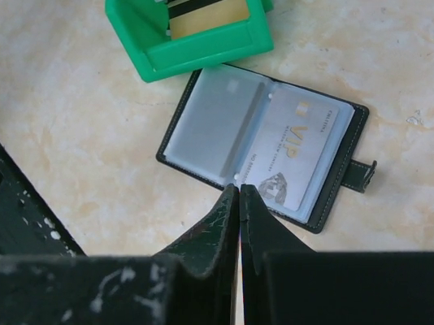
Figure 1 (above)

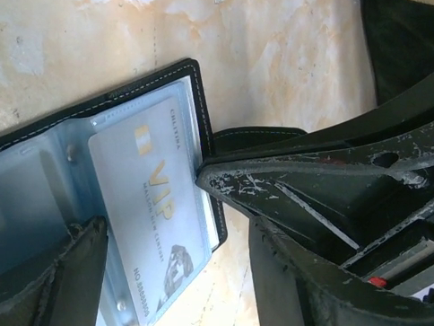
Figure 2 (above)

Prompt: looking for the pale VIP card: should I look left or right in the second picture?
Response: left

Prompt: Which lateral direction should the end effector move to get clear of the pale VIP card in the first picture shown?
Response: left

